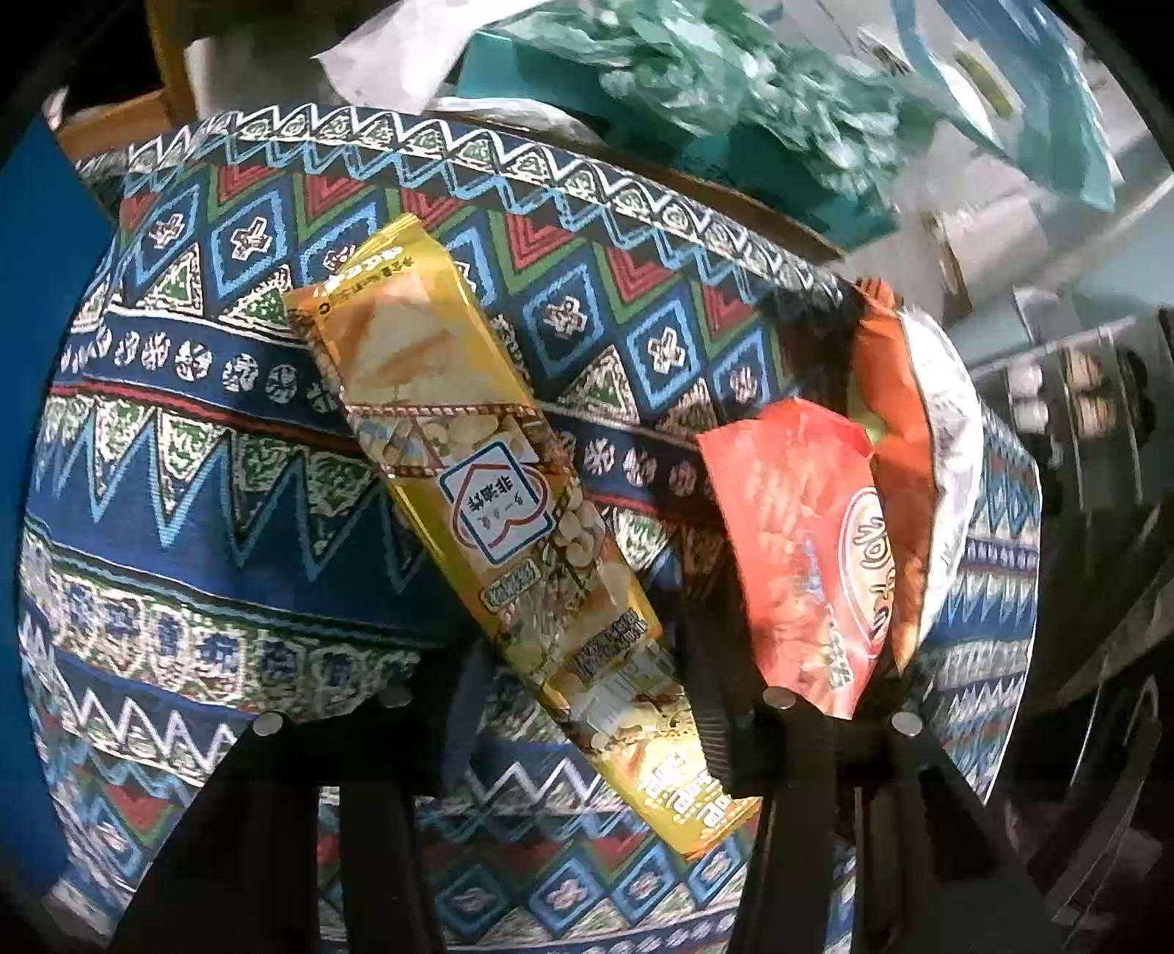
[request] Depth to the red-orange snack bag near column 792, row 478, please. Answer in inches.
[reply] 4.8 inches
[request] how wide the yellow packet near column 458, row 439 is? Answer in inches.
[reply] 1.4 inches
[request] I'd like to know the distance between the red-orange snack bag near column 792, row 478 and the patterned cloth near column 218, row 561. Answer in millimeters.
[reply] 165 millimeters
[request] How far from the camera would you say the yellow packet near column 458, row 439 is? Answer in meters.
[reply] 0.094 meters
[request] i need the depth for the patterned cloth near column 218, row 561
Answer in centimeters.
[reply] 9.0 centimeters
